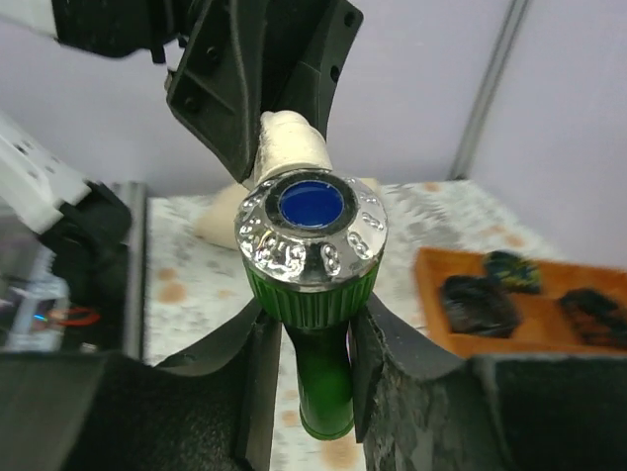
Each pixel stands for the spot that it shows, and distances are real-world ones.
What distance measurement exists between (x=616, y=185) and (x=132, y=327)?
2.458ft

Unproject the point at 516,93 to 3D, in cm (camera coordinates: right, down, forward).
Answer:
(41.3, -28.8, 77.9)

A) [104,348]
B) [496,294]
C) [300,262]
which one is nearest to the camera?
[300,262]

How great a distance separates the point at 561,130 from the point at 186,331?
0.717 meters

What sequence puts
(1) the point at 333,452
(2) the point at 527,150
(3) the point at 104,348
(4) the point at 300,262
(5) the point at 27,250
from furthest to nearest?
(2) the point at 527,150 → (5) the point at 27,250 → (3) the point at 104,348 → (1) the point at 333,452 → (4) the point at 300,262

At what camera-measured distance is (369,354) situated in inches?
3.05

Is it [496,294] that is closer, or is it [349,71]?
[496,294]

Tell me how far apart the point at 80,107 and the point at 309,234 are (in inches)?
27.48

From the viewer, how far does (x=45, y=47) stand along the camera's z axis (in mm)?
576

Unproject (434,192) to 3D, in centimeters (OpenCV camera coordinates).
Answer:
(26.6, -9.4, 84.6)

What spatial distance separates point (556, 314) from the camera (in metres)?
0.504

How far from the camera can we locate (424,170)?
0.934 meters

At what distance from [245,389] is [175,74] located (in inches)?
7.98

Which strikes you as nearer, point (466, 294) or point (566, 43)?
point (466, 294)

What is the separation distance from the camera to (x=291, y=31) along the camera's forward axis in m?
0.226

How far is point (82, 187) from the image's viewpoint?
0.415m

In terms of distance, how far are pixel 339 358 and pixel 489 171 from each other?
0.865m

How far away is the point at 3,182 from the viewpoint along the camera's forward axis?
0.379 m

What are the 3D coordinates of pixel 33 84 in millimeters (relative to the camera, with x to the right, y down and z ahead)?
(-434, -233, 599)

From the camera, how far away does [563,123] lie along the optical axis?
27.19 inches

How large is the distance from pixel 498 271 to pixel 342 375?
1.584 feet

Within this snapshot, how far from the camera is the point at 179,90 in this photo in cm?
21.5

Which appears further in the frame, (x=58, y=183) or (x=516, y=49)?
(x=516, y=49)
